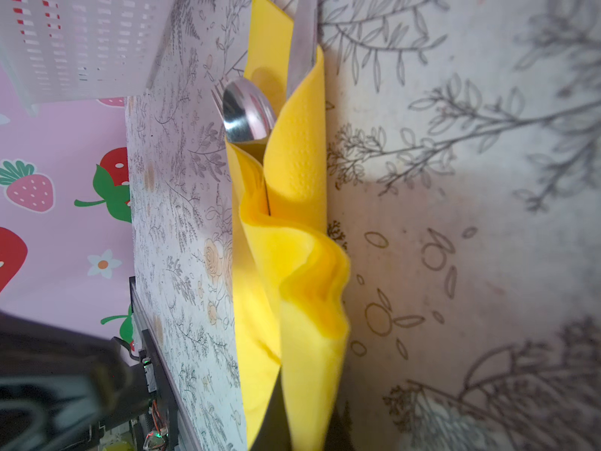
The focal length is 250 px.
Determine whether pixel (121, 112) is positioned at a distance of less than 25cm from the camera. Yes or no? No.
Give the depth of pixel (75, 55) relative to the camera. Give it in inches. Roughly 8.1in.
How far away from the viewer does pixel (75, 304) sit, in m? It's roughly 0.554m from the lens.
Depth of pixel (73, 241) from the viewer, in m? Its depth is about 0.535m.
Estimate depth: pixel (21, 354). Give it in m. Its depth is about 0.065m.
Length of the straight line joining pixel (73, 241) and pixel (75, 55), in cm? That's roughly 46.9cm.
